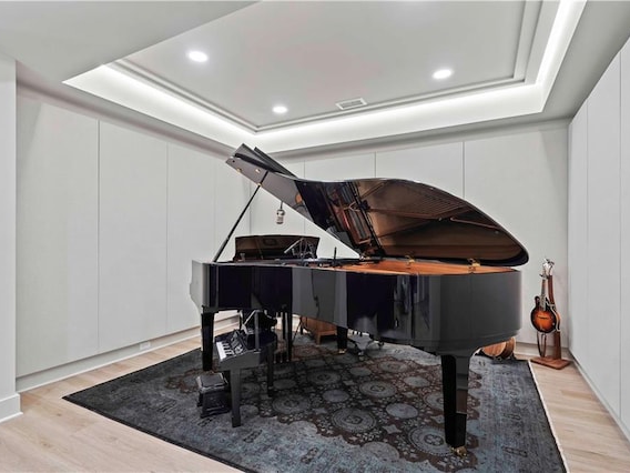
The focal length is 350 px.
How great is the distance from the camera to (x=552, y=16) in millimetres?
2202

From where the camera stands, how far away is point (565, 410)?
2405mm

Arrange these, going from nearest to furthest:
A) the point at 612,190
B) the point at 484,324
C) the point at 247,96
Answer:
the point at 484,324, the point at 612,190, the point at 247,96

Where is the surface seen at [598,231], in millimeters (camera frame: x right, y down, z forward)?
(1956, -35, 2476)

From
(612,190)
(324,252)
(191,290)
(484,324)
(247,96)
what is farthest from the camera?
(324,252)

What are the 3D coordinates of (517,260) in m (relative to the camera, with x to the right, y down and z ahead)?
(1.26, 0.15, 2.22)

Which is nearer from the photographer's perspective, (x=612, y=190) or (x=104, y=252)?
(x=612, y=190)

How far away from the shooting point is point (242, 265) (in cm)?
243

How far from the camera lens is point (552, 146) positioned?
350 cm

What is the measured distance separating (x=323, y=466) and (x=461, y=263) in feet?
5.15

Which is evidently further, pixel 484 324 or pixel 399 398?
pixel 399 398

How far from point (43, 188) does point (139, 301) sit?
1.32m

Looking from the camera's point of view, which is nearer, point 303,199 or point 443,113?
point 303,199

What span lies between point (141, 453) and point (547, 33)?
11.8 ft

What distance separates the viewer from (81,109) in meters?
3.09

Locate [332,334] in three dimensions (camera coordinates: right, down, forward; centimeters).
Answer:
(19, 110, 395)

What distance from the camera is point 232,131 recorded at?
4422 millimetres

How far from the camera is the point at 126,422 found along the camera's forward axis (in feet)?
7.08

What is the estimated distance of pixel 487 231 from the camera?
83.3 inches

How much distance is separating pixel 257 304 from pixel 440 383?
161cm

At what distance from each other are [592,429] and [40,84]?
4.51 m

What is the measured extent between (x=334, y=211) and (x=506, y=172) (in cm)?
216

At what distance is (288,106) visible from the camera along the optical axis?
385 centimetres
